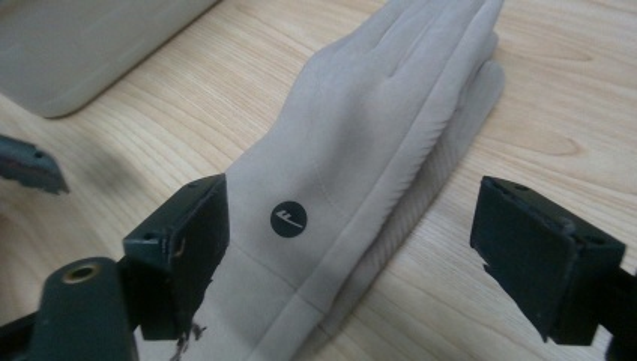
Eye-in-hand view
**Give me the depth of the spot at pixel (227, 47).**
9.5 inches.

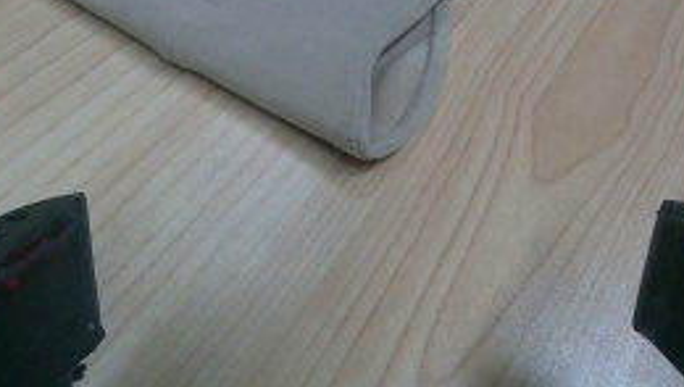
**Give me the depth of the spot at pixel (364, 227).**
5.0 inches.

